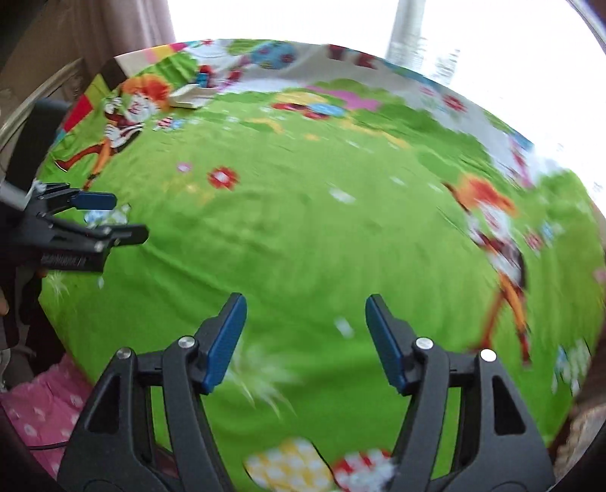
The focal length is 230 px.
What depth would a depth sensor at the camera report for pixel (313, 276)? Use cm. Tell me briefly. Maybe 18cm.
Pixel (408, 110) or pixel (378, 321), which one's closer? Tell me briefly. Pixel (378, 321).
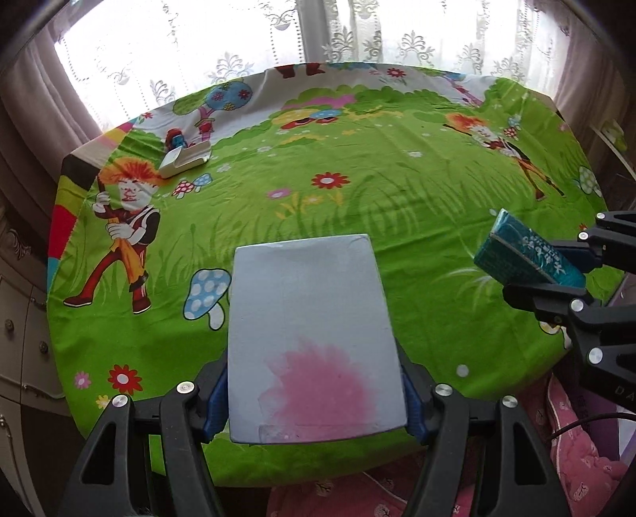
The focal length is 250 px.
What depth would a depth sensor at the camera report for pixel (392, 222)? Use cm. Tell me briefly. Maybe 21cm.
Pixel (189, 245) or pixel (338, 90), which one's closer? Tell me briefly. Pixel (189, 245).
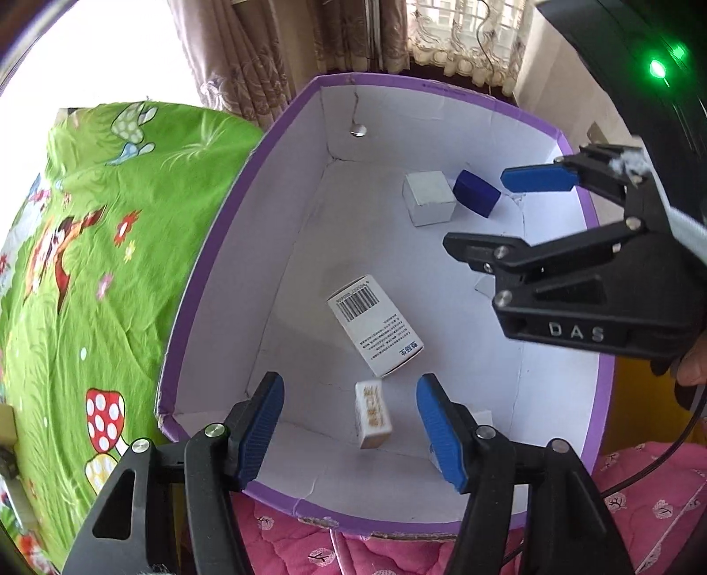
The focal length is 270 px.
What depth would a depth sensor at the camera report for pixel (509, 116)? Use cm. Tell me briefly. Maybe 20cm.
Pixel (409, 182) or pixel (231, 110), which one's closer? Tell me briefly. Pixel (409, 182).
